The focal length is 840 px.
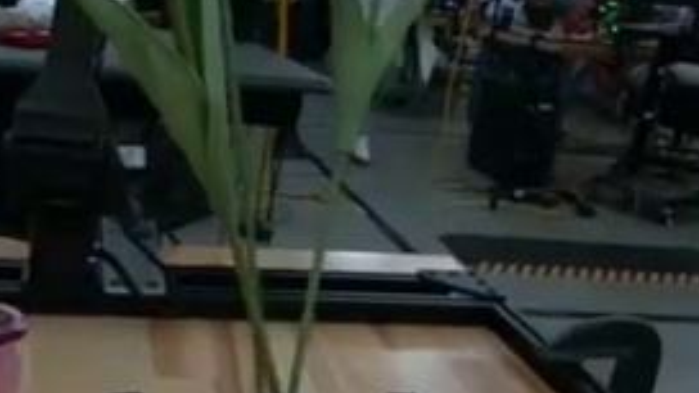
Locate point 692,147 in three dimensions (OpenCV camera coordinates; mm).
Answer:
(1757, -235, 4821)

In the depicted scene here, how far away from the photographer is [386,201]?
4.175 meters

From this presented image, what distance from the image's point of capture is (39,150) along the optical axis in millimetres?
585

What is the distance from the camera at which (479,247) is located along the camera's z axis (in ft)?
11.995

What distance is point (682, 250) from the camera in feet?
13.338

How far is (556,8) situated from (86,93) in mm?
4903

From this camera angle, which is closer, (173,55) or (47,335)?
(173,55)

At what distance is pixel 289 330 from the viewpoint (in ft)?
2.194

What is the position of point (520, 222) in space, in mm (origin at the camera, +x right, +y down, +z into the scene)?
(775, 132, 4139)

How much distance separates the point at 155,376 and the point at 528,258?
3.188m

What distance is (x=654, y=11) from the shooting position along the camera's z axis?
4620 millimetres

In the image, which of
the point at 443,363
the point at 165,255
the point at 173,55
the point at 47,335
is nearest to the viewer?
the point at 173,55

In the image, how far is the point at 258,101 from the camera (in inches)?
41.81

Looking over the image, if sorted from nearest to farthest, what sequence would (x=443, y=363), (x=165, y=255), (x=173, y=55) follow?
(x=173, y=55), (x=443, y=363), (x=165, y=255)

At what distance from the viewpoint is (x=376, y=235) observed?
352.1cm

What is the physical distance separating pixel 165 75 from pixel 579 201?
438.2cm

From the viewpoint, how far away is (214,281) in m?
0.700

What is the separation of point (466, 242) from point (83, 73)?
3194 millimetres

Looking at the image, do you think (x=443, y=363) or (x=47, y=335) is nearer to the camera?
(x=47, y=335)

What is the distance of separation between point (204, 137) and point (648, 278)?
11.724 ft

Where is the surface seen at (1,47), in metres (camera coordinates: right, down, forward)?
(-0.441, -0.192, 1.020)

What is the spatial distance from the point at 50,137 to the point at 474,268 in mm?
2939
